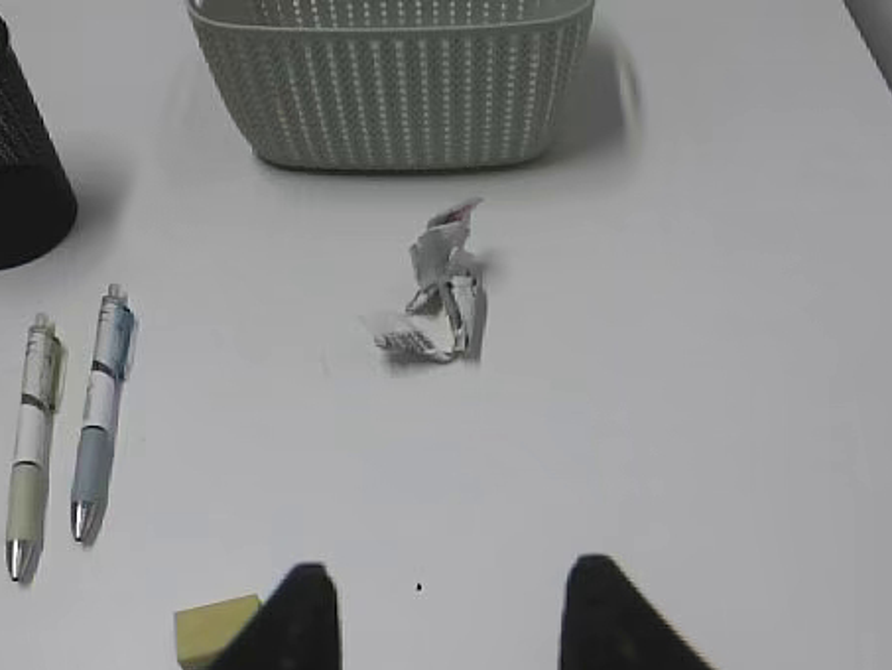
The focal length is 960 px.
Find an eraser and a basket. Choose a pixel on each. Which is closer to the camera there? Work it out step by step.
Eraser: at (205, 629), depth ~ 35.7 cm
Basket: at (331, 83), depth ~ 47.9 cm
Comparison: 35.7 < 47.9
Closer: eraser
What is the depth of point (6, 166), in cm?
46.4
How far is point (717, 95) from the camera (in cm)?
56.5
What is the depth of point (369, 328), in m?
0.460
